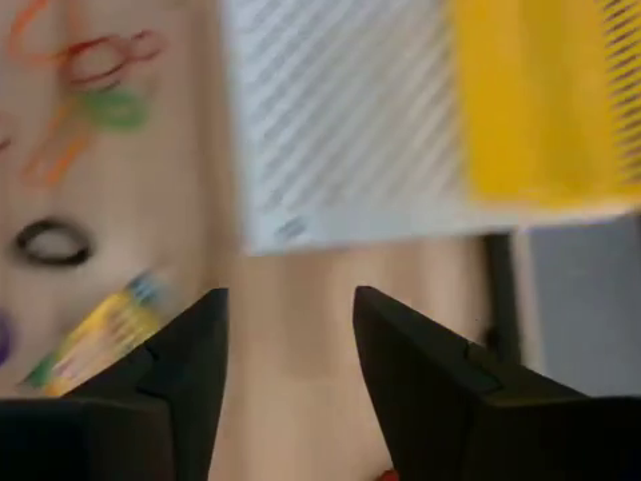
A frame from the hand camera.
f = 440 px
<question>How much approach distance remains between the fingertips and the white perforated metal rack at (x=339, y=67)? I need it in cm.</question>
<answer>approximately 15.7cm</answer>
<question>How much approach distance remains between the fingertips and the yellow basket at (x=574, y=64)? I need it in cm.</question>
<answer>approximately 16.8cm</answer>
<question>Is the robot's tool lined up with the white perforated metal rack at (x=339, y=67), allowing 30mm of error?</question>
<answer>no</answer>
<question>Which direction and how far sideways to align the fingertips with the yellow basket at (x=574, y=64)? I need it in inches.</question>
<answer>6.6in to the right</answer>
